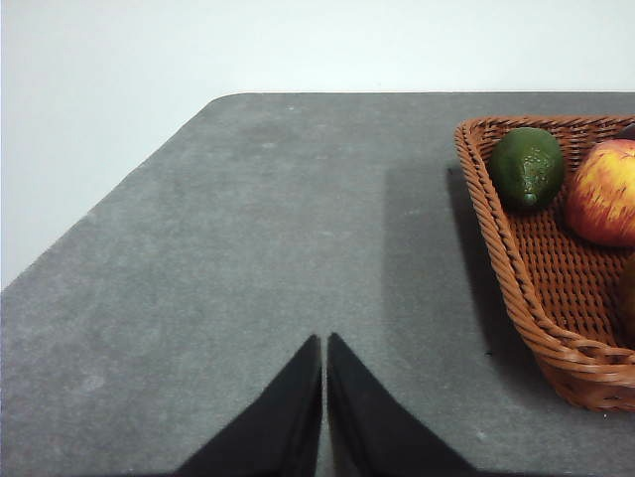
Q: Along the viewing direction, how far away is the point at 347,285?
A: about 318 millimeters
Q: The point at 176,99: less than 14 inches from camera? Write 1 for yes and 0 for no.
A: 0
